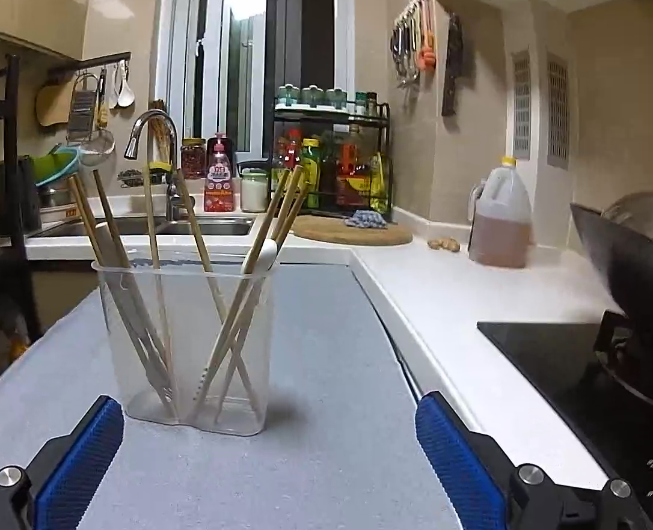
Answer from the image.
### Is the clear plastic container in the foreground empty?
No, the container holds several long, thin utensils.

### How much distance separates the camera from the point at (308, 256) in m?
Measured from the camera, the point at (308, 256) is 0.799 meters away.

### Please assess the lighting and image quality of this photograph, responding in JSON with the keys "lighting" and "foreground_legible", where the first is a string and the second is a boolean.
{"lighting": "bright", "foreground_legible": true}

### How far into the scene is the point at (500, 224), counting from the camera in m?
Measured from the camera, the point at (500, 224) is 0.753 meters away.

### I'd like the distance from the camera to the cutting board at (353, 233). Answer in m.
In camera coordinates, the cutting board at (353, 233) has a depth of 0.892 meters.

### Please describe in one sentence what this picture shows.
The picture shows a kitchen in which a clear plastic container of long utensils stands on a grey surface between two blue-padded gripper fingers, with a sink, a rack of bottles, a white counter and a black stovetop beyond.

